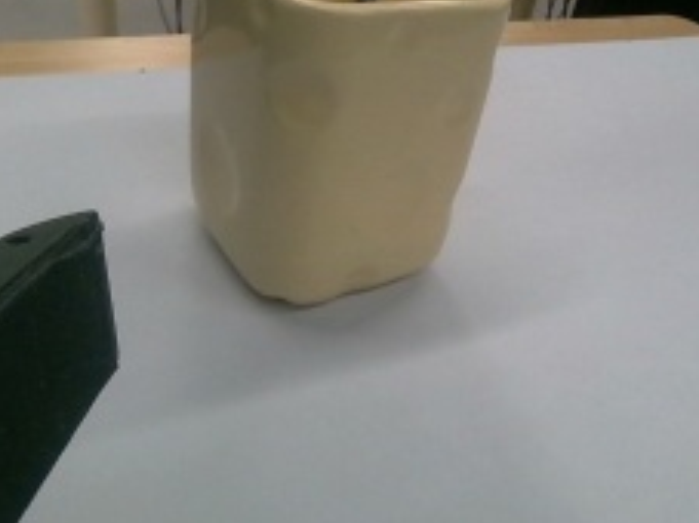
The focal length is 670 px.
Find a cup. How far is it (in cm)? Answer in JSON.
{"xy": [337, 81], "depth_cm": 18.4}
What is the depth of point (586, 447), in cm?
21.2
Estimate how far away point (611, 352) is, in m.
0.250
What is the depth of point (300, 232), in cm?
21.5
